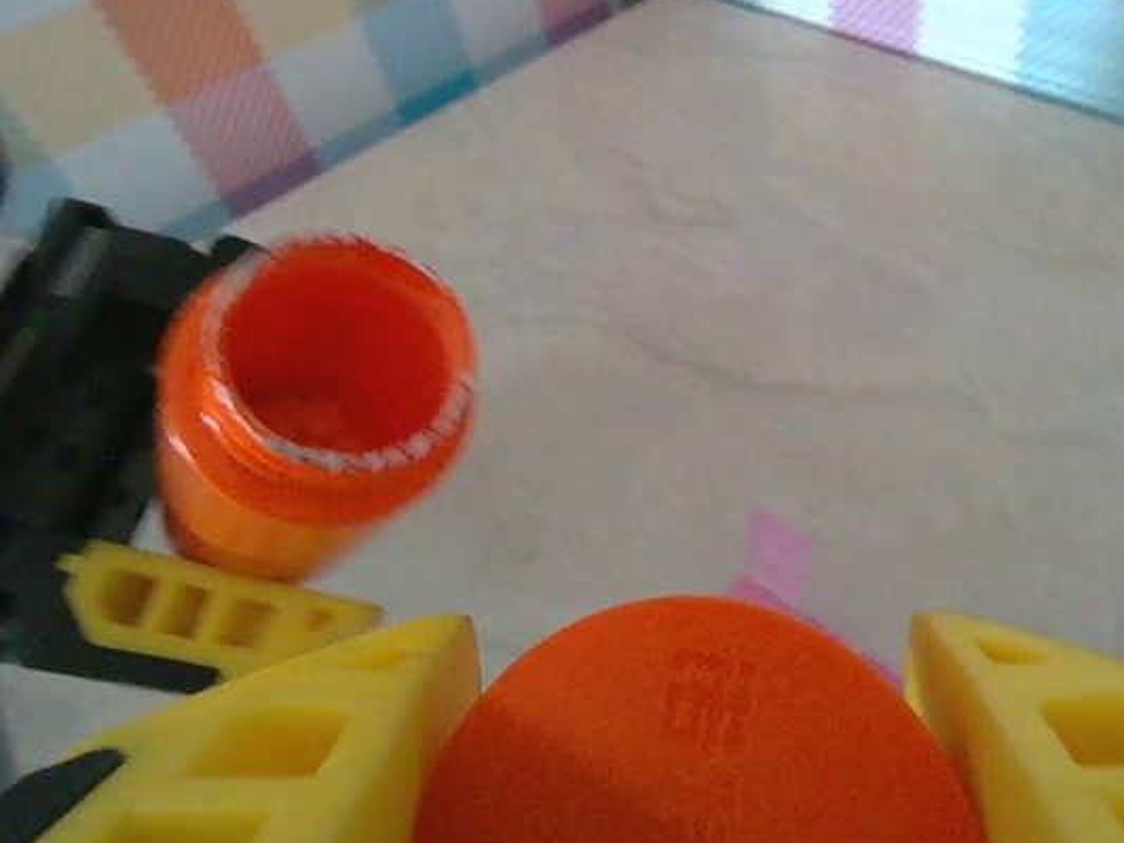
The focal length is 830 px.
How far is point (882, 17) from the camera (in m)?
0.676
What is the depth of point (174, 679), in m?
0.169
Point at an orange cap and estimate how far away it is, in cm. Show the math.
Location: (672, 723)
Edges: (461, 724), (922, 724)
Size in pixels = 922 − 461 = 461 px
Physical size ≈ 3.9 cm
Distance = focal length × physical size / size in pixels = 830 × 3.9 / 461 = 7.0 cm
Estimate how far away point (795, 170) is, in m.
0.584
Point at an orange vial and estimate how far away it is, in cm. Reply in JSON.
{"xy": [317, 366], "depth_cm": 16.2}
